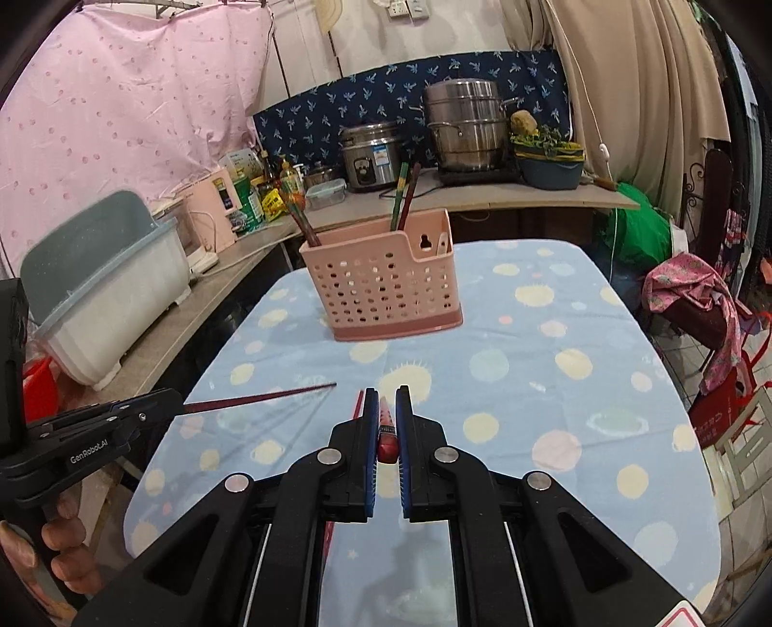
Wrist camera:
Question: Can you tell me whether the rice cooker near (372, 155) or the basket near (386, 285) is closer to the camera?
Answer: The basket

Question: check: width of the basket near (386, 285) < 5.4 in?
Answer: No

